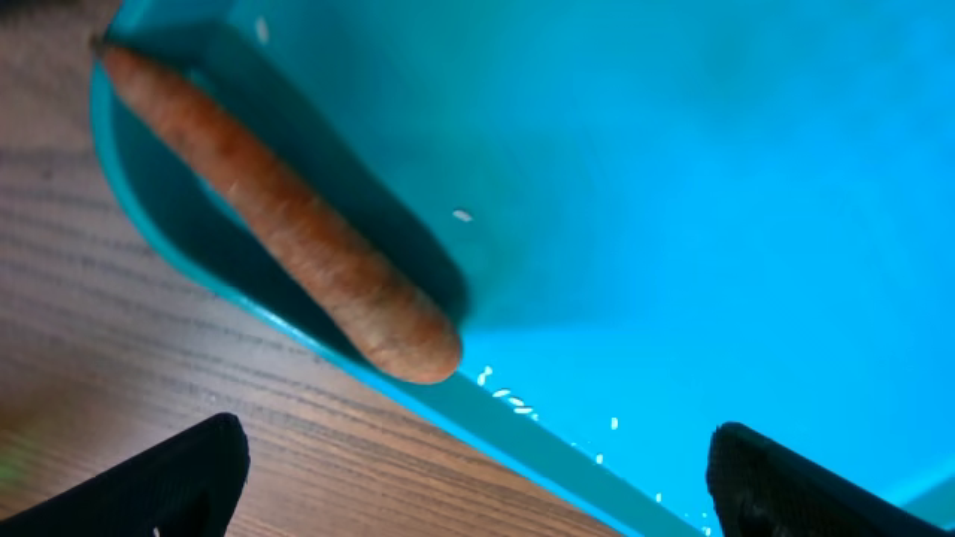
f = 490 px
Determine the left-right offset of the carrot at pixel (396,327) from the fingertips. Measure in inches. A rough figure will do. Estimate: 1 inch left.
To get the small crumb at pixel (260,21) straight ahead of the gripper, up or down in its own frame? You'd move up.
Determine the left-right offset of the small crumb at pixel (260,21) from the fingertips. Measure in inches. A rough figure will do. Estimate: 2 inches left.
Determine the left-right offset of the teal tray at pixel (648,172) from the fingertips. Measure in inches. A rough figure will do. Estimate: 2 inches right.
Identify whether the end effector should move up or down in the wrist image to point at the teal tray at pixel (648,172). Looks like up.
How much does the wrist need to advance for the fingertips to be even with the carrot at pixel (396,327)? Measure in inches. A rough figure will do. About 2 inches.
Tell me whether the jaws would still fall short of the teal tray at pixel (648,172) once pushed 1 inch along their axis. Yes.
